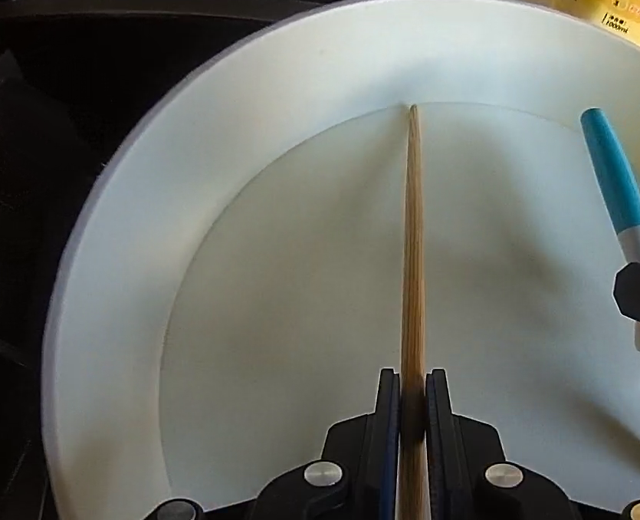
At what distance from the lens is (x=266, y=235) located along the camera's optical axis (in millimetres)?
177

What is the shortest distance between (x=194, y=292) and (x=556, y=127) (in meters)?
0.18

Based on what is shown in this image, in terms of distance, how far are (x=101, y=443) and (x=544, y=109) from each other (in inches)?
8.97

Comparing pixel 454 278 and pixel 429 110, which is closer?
pixel 454 278

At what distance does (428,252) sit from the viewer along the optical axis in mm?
174

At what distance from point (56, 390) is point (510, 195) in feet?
0.59

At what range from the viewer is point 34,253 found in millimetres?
143

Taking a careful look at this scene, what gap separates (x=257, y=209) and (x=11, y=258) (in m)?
0.10

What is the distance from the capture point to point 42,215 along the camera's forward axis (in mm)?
151

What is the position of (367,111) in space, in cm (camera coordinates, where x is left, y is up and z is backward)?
(-2.0, 6.7, -20.3)

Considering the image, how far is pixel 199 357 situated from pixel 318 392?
0.04m

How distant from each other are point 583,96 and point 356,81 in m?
0.11

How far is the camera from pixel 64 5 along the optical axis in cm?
30.1

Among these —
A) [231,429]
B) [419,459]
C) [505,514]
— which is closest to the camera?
[505,514]

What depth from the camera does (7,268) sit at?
0.441 feet

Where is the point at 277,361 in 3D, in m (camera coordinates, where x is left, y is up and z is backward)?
(0.015, -0.034, -0.155)

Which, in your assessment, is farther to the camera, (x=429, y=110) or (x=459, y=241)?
(x=429, y=110)

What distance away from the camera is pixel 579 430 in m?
0.14

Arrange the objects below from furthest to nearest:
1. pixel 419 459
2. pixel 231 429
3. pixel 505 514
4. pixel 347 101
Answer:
pixel 347 101 → pixel 231 429 → pixel 419 459 → pixel 505 514

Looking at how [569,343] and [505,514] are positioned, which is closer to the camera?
[505,514]

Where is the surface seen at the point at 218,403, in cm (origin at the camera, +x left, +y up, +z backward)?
(3.5, -4.6, -14.8)

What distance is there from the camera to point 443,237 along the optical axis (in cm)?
17.7

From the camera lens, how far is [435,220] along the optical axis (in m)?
0.18
